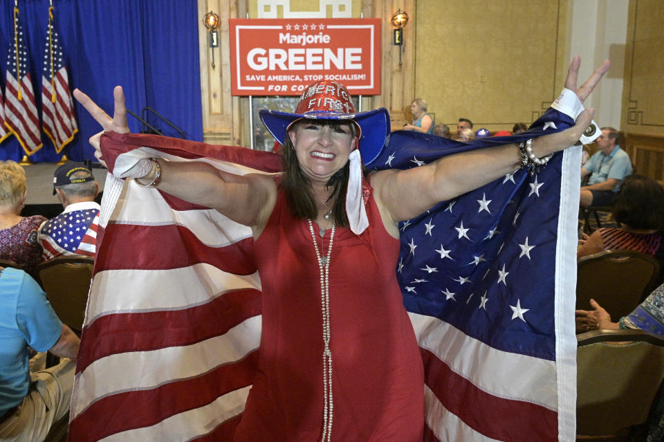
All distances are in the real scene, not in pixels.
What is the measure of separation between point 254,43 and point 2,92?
4370mm

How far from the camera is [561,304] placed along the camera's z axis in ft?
4.83

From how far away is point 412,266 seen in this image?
1962 mm

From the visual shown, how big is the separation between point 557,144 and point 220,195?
885 millimetres

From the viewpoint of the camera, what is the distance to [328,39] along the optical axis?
30.3ft

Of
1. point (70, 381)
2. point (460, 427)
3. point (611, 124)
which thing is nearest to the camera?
point (460, 427)

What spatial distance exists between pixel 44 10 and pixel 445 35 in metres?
6.85

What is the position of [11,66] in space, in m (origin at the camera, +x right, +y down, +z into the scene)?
(-5.29, -2.55, 9.06)

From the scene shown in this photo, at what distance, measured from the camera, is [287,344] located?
1.58m

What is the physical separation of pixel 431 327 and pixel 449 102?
845cm

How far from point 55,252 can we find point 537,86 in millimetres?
8992

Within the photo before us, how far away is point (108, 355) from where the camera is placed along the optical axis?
1.69 m

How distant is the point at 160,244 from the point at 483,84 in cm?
908

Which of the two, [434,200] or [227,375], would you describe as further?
[227,375]

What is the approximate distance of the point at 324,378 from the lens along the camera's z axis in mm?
1546

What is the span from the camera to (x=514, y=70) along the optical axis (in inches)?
387

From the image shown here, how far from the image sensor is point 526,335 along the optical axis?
1.54 meters

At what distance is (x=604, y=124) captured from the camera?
9.07m

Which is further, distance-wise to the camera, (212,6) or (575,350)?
(212,6)

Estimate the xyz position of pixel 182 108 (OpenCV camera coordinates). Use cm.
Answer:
(-259, -195, 952)

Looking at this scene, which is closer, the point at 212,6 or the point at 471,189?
the point at 471,189

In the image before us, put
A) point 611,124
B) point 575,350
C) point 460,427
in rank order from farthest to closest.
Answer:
point 611,124 > point 460,427 > point 575,350

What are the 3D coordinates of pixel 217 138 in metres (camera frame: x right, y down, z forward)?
(-2.00, -1.44, 9.62)
